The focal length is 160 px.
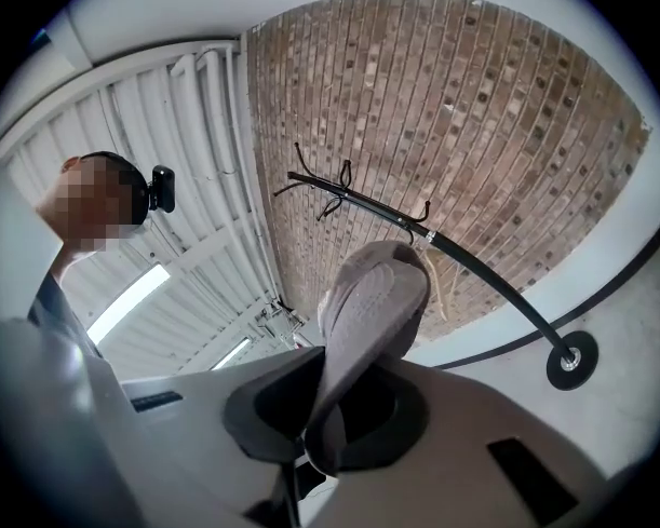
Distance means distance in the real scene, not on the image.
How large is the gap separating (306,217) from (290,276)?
1.357 m

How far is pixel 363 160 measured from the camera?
2.615 ft

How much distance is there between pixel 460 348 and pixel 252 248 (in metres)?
2.615

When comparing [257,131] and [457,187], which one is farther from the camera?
[257,131]

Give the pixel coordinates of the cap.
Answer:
(369, 308)

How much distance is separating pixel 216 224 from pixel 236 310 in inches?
76.23

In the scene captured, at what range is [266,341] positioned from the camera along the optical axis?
402.6cm

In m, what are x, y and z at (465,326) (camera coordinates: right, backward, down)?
(0.989, -0.951, 0.457)

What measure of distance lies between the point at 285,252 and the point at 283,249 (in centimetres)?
4.2

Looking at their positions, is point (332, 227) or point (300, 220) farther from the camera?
point (300, 220)

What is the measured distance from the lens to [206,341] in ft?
8.641

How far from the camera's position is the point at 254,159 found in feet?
4.416

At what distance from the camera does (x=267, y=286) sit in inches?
117.80

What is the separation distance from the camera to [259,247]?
7.186 feet

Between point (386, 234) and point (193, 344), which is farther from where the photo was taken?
point (193, 344)

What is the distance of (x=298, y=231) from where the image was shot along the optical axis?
1617 millimetres

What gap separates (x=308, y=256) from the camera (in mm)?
1788

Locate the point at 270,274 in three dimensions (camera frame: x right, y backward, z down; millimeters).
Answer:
(-1021, -2712, 186)
